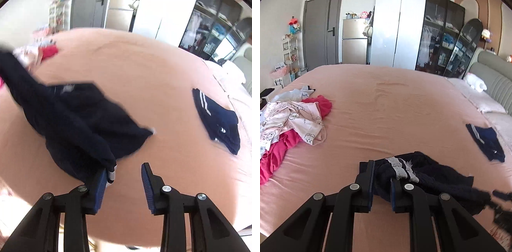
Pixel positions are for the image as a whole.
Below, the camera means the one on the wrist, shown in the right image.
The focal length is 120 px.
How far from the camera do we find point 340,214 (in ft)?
0.160

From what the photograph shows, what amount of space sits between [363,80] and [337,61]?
6.266 ft

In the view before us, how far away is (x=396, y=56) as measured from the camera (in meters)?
1.739

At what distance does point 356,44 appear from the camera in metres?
1.623

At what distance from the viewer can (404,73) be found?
100.2 centimetres

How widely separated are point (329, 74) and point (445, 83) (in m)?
1.077

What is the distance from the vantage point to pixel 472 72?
1108mm

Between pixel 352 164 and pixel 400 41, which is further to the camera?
pixel 400 41

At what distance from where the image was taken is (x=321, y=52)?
6.388 ft

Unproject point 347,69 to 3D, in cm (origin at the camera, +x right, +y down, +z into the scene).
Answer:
(-33.8, -51.6, 95.3)

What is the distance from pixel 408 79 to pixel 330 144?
0.775 m

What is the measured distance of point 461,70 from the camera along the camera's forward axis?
5.847ft

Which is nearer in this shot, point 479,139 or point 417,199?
point 417,199

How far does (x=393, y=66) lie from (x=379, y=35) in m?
0.606

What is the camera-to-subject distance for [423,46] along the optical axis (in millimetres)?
1658

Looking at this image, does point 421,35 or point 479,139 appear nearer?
point 479,139

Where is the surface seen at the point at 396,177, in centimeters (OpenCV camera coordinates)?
(0.9, 4.3, 9.2)
